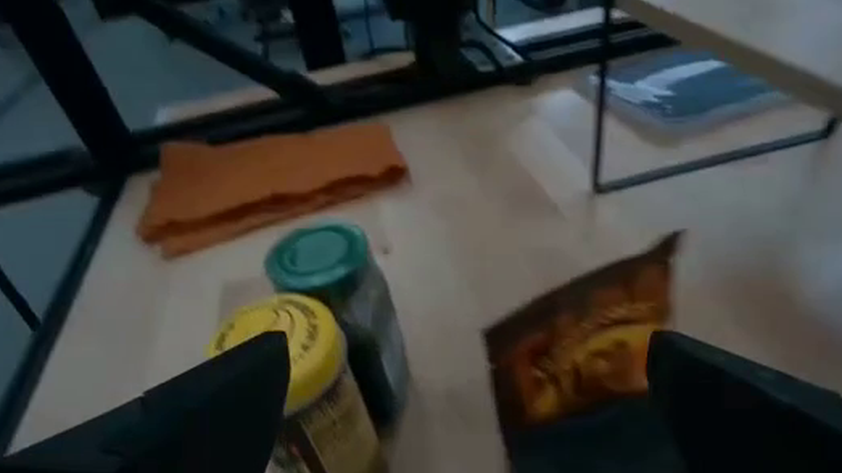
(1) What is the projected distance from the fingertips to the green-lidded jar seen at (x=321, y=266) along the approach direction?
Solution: Approximately 100 millimetres
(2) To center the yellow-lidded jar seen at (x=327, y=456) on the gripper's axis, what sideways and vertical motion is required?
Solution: 46 millimetres left / 81 millimetres down
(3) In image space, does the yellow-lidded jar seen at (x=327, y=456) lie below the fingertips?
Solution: Yes
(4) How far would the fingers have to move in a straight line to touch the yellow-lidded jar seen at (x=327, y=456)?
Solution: Approximately 112 millimetres
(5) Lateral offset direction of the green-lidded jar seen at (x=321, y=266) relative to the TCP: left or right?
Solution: Left
